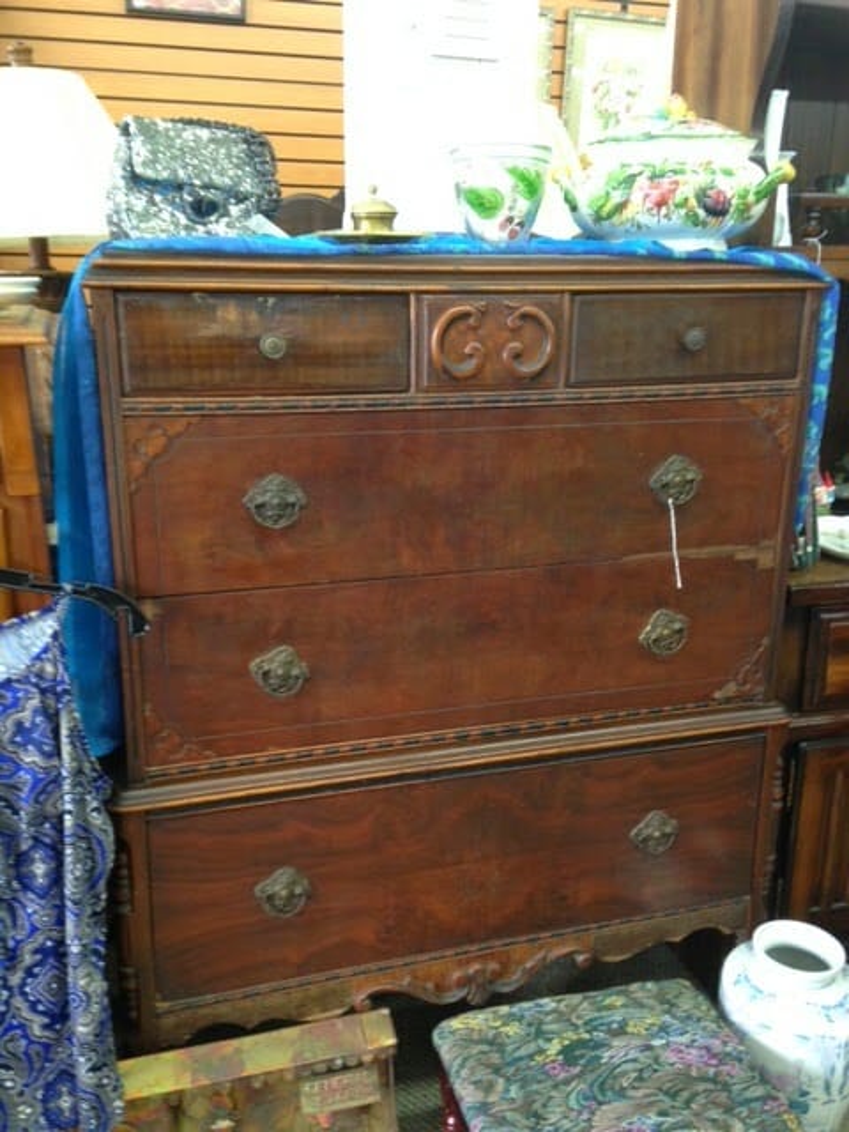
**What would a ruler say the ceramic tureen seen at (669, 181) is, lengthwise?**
0.31 m

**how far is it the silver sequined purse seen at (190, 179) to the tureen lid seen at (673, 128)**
0.66 m

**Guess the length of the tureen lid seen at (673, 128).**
0.22 m

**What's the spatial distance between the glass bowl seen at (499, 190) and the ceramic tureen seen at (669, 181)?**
0.23 m

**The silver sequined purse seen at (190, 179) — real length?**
0.21 m

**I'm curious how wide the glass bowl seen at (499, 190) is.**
0.13 m

